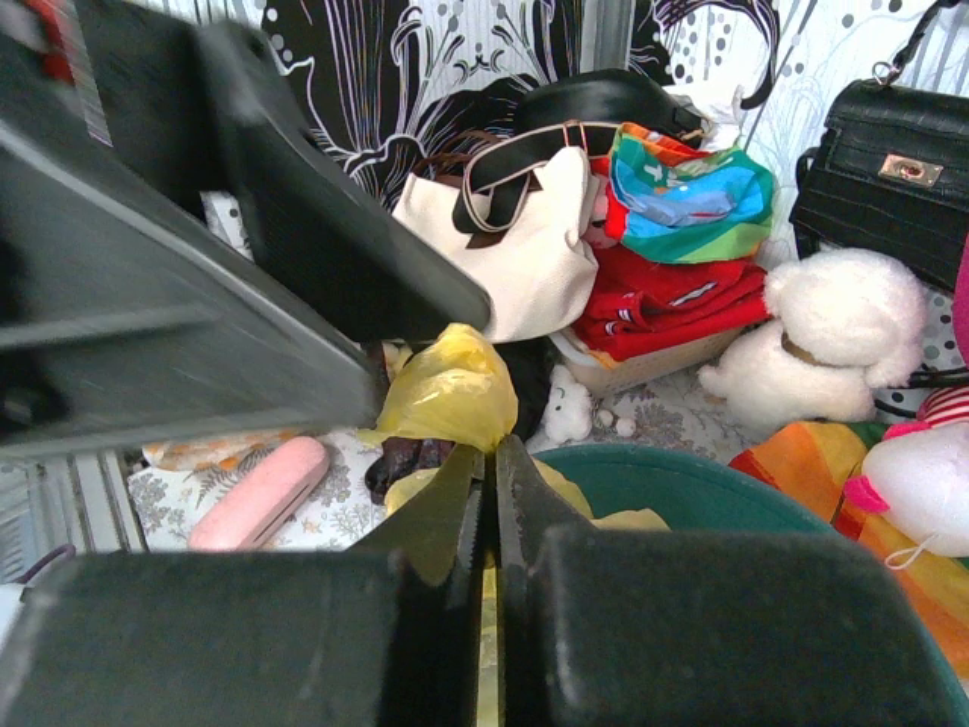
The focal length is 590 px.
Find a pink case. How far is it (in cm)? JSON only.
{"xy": [258, 506], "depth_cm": 58.3}
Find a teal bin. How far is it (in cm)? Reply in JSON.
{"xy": [694, 492], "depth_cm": 30.2}
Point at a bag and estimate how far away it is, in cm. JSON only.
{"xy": [883, 185], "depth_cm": 49.4}
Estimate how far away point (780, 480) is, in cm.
54.0
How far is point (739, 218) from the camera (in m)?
0.65
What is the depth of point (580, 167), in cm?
60.3
